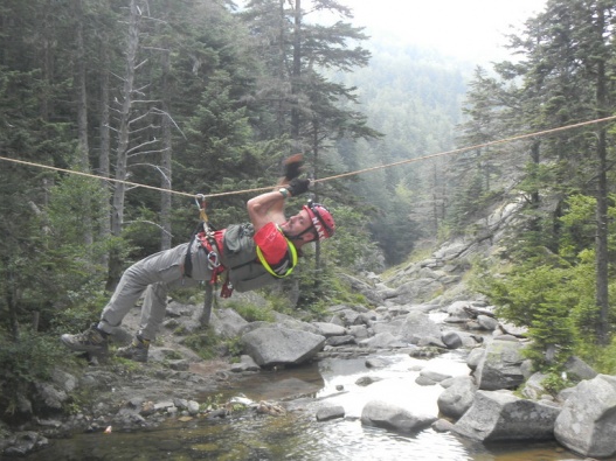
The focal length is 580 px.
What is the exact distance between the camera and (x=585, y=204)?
15.9 meters

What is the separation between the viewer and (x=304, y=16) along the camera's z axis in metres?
27.3

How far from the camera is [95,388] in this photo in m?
13.0

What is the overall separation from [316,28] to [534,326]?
18.7m

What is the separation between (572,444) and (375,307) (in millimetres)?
26285

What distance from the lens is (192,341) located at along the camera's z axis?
17.3m

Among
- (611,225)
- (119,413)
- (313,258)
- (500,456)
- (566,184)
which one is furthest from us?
(313,258)

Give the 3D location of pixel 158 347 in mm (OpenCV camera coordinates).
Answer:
(-4309, 3365, 16442)

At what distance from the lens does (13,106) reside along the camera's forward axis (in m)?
12.1

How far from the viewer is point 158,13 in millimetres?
26370

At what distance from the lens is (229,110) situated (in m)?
20.8

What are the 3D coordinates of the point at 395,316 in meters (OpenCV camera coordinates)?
(4.48, 4.44, 29.95)

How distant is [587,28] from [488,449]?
9734 millimetres

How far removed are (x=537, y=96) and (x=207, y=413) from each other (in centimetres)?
1882

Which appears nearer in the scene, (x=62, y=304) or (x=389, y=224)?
(x=62, y=304)

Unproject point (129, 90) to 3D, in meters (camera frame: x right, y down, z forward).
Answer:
(-5.73, -4.49, 18.25)

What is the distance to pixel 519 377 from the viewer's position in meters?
13.5

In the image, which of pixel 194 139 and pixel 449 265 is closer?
pixel 194 139

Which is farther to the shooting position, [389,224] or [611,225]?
[389,224]

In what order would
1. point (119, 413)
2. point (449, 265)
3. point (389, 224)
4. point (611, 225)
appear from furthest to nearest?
point (389, 224) → point (449, 265) → point (611, 225) → point (119, 413)

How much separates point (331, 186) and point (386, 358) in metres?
9.70

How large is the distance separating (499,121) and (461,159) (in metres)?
20.8

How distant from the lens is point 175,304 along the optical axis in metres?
18.7
